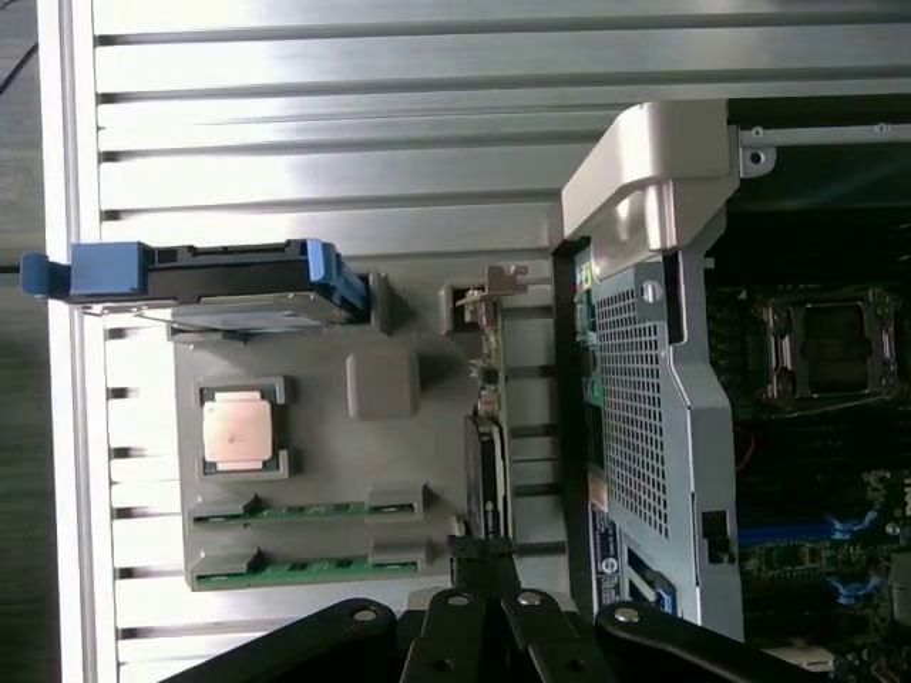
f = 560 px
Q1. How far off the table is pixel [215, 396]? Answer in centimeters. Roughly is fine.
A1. It's 2 cm up.

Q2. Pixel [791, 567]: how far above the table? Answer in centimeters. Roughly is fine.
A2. It's 2 cm up.

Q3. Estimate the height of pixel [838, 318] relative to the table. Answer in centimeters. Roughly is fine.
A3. Its height is 2 cm.

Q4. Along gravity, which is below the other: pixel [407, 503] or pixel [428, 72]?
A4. It's pixel [428, 72].

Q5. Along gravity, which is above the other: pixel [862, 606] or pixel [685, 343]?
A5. Pixel [685, 343] is higher.

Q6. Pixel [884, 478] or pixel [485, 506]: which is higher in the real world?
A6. It's pixel [485, 506].

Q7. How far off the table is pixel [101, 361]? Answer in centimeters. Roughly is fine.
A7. It's 0 cm up.

